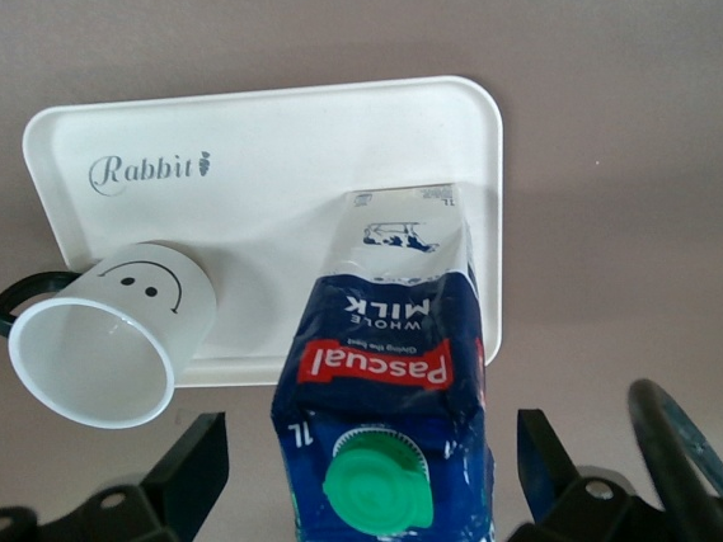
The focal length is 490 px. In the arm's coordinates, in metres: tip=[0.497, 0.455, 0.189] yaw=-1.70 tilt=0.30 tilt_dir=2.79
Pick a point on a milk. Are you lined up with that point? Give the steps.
Milk: at (383, 415)
Going straight down, the gripper lands at: (372, 418)
Error right in the picture: about 0.005 m
Error up in the picture: about 0.008 m
Picture right, in the arm's axes = (cos(yaw), sin(yaw)) = (cos(-1.70), sin(-1.70)) = (-0.129, -0.992)
Picture up, in the arm's axes = (-sin(yaw), cos(yaw)) = (0.992, -0.129)
Move = error right * picture right + error up * picture up = 0.005 * (-0.129, -0.992) + 0.008 * (0.992, -0.129) = (0.007, -0.006) m
Target = tip + move = (0.497, 0.455) + (0.007, -0.006) = (0.504, 0.449) m
Length of the move = sqrt(0.007^2 + (-0.006)^2) = 0.009 m
Lined up (within 0.02 m)? 0.009 < 0.02, so yes
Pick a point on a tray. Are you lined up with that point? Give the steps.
Tray: at (263, 149)
Going straight down, the gripper lands at: (372, 418)
Error right in the picture: about -0.089 m
Error up in the picture: about 0.049 m
Picture right, in the arm's axes = (cos(yaw), sin(yaw)) = (cos(-1.70), sin(-1.70)) = (-0.129, -0.992)
Picture up, in the arm's axes = (-sin(yaw), cos(yaw)) = (0.992, -0.129)
Move = error right * picture right + error up * picture up = -0.089 * (-0.129, -0.992) + 0.049 * (0.992, -0.129) = (0.060, 0.082) m
Target = tip + move = (0.497, 0.455) + (0.060, 0.082) = (0.557, 0.537) m
Length of the move = sqrt(0.060^2 + 0.082^2) = 0.102 m
Lined up (within 0.02 m)? 0.102 >= 0.02, so no
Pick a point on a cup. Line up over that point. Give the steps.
Cup: at (103, 339)
Going straight down, the gripper lands at: (372, 418)
Error right in the picture: about -0.193 m
Error up in the picture: about -0.063 m, ignoring height (the point only appears above the landing spot because of the viewpoint)
Picture right, in the arm's axes = (cos(yaw), sin(yaw)) = (cos(-1.70), sin(-1.70)) = (-0.129, -0.992)
Picture up, in the arm's axes = (-sin(yaw), cos(yaw)) = (0.992, -0.129)
Move = error right * picture right + error up * picture up = -0.193 * (-0.129, -0.992) + (-0.063) * (0.992, -0.129) = (-0.038, 0.200) m
Target = tip + move = (0.497, 0.455) + (-0.038, 0.200) = (0.459, 0.655) m
Length of the move = sqrt((-0.038)^2 + 0.200^2) = 0.204 m
Lined up before the move (within 0.02 m)? 0.204 >= 0.02, so no
